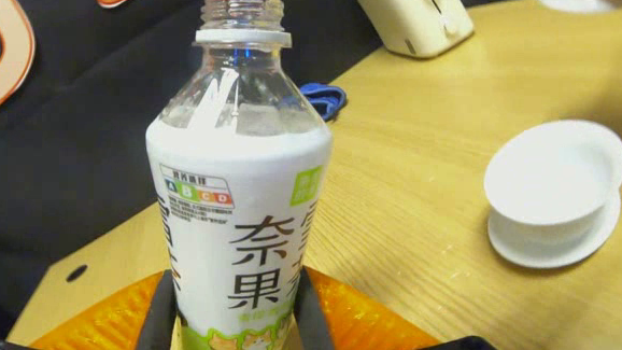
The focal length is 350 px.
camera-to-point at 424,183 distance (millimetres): 287
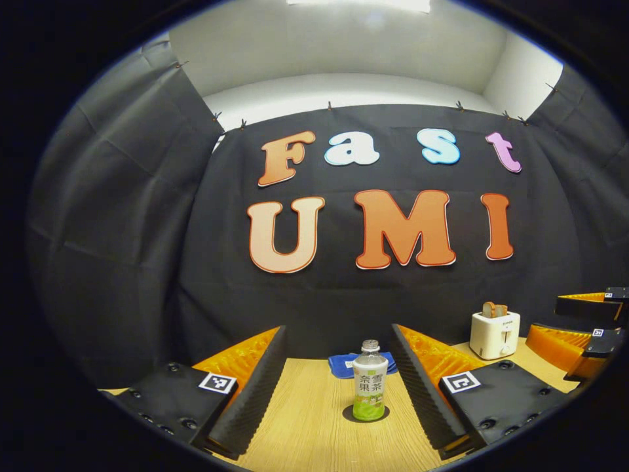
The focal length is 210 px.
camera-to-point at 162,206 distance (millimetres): 692
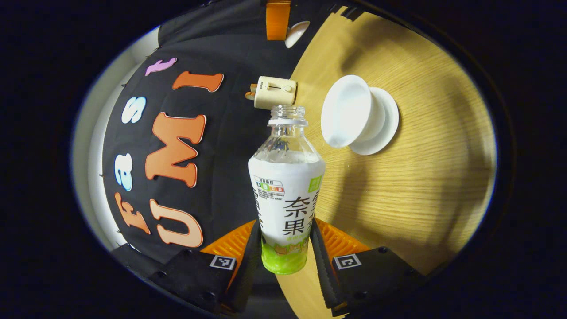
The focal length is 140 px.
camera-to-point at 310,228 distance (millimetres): 119
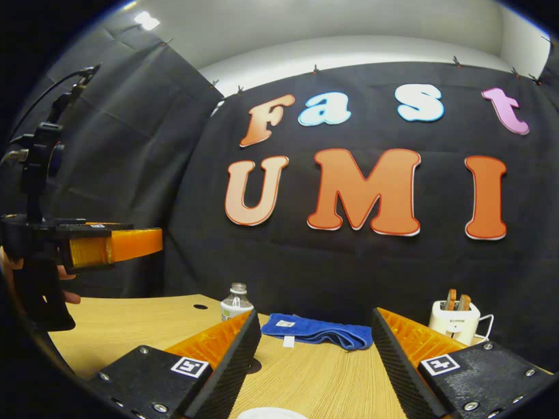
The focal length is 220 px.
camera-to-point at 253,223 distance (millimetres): 777
